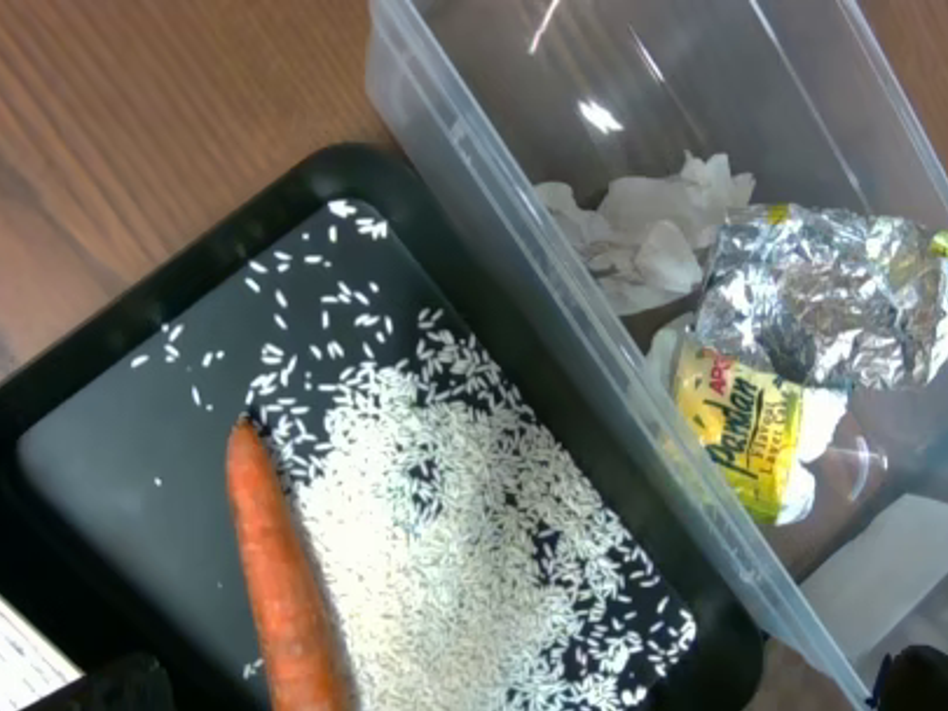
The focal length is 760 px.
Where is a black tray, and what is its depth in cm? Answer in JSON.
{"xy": [12, 494], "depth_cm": 26.5}
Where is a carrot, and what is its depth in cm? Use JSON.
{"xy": [293, 627], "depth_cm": 27.2}
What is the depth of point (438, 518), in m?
0.308
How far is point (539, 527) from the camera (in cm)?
32.2
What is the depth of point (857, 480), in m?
0.368
